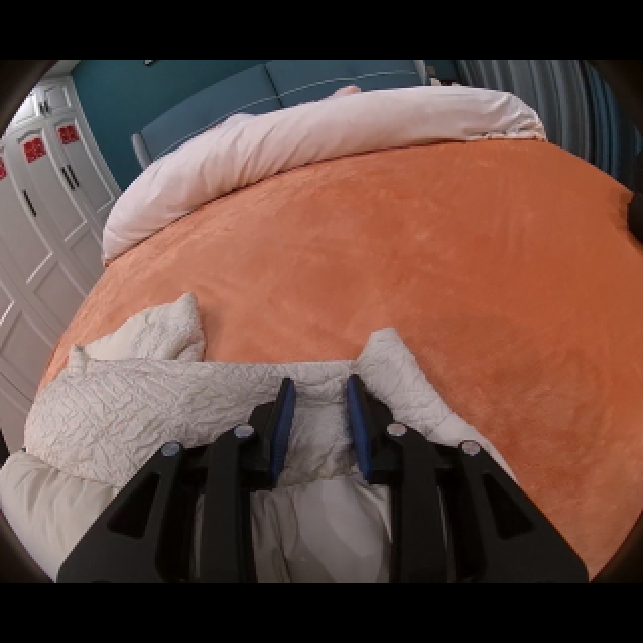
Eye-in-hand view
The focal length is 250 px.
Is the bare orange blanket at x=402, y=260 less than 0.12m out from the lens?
no
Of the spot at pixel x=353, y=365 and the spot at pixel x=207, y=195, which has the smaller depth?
the spot at pixel x=353, y=365
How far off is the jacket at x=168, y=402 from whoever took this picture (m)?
0.098m
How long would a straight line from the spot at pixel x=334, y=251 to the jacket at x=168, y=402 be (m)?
0.168m
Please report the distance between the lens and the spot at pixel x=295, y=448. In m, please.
0.101m
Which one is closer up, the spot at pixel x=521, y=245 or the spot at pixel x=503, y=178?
the spot at pixel x=521, y=245
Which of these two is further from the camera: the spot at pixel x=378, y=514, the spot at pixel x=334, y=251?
the spot at pixel x=334, y=251
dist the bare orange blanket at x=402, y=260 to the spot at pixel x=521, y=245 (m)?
0.108m
